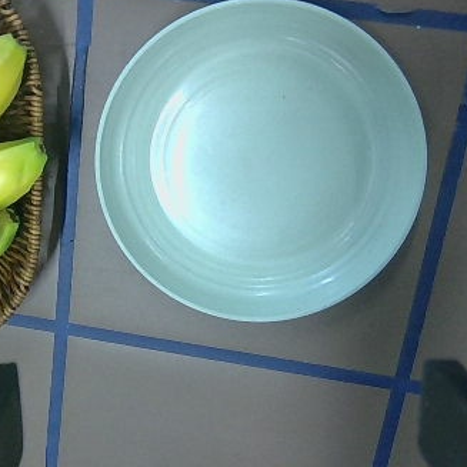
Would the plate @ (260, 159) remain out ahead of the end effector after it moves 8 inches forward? yes
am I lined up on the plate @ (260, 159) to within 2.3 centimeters no
